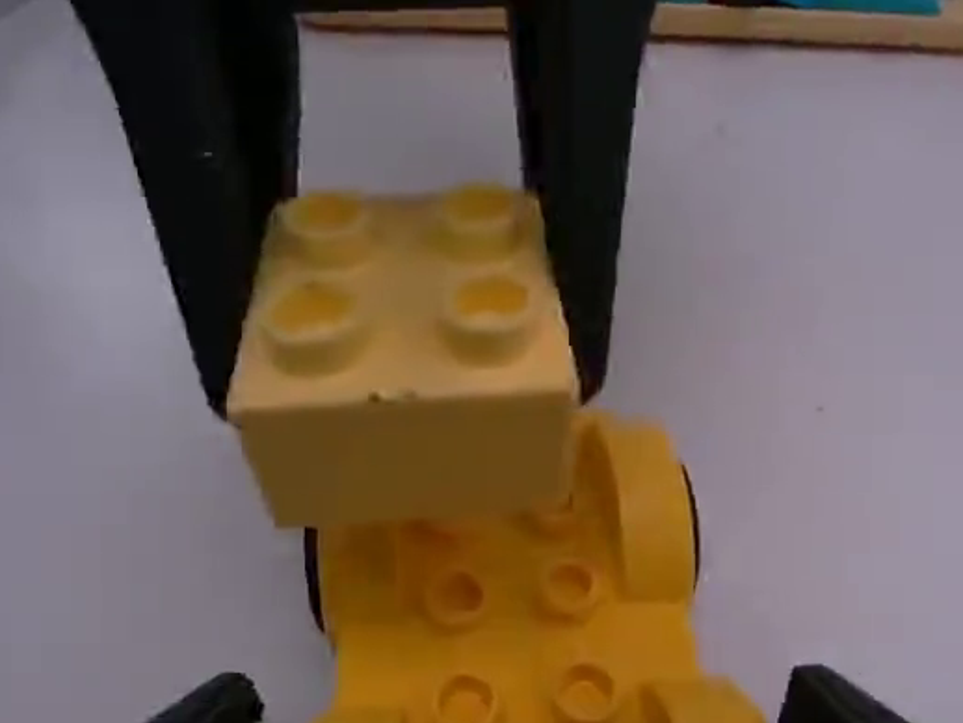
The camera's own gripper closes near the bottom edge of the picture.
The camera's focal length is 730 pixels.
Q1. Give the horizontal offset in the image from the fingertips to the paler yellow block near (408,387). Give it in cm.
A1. left 1.1

